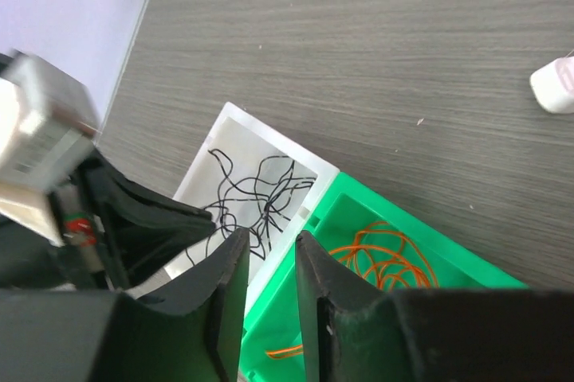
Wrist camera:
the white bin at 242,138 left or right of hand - Left.
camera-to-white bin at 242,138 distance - 0.302 m.
